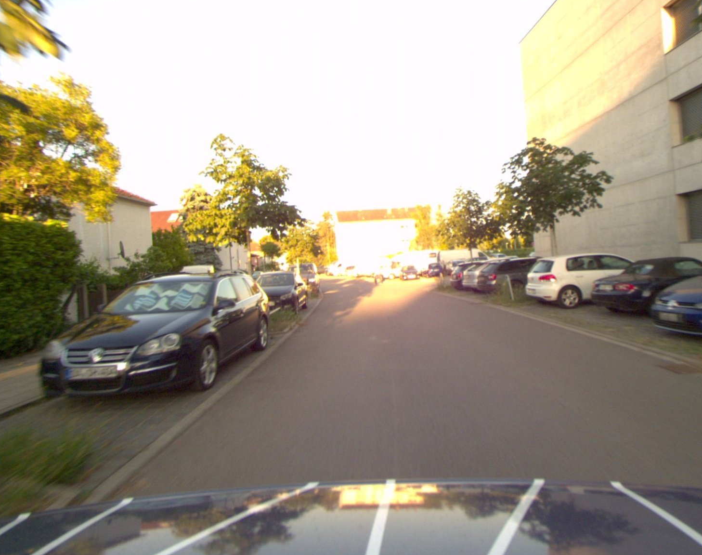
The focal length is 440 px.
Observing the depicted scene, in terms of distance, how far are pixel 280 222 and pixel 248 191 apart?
3.49 ft

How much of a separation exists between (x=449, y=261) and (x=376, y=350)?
1525 inches

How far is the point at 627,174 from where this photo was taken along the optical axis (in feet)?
57.8

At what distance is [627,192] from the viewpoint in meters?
17.7

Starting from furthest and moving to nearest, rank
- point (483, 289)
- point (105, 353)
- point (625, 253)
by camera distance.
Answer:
point (625, 253)
point (483, 289)
point (105, 353)

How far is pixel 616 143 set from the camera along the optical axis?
18.2 meters

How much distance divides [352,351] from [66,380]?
181 inches

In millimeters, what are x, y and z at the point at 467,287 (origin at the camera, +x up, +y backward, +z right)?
(-450, -19266, 5331)

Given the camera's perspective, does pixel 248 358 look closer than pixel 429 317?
Yes

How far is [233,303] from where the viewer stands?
7.08 metres

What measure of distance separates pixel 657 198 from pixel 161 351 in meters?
18.2

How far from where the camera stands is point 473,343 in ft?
28.0

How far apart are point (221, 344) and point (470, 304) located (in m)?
11.6

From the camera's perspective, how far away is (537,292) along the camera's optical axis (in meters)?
11.9

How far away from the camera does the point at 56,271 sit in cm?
924

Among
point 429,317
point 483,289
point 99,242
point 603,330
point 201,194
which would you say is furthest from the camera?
point 201,194

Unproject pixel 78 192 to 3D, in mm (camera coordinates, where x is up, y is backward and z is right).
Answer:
(2021, -10962, -6344)

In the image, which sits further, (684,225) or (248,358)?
(684,225)

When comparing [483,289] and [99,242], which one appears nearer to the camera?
[483,289]

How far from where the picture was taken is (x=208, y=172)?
35.1ft

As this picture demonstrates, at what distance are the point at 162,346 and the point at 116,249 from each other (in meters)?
19.9

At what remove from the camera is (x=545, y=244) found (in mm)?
25623

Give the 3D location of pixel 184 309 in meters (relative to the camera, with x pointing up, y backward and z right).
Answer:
(-0.43, -6.27, -2.23)
